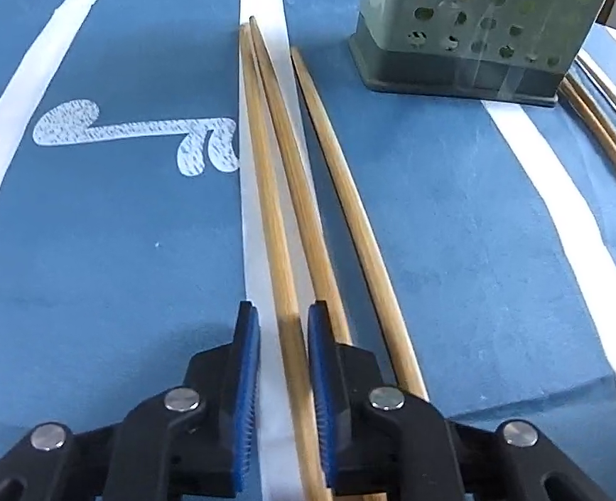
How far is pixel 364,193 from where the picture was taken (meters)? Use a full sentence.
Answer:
From the lens, pixel 364,193 is about 0.167 meters away.
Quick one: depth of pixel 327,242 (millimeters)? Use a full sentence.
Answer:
The distance from the camera to pixel 327,242 is 152 millimeters.
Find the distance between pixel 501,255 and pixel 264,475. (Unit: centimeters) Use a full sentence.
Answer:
Between pixel 501,255 and pixel 264,475, the distance is 11.5 centimeters.
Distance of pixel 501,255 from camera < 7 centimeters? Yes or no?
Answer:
no
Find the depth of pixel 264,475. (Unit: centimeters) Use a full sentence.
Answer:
The camera is separated from pixel 264,475 by 10.7 centimeters.
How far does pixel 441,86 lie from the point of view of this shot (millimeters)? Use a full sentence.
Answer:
The distance between the lens and pixel 441,86 is 210 millimeters.
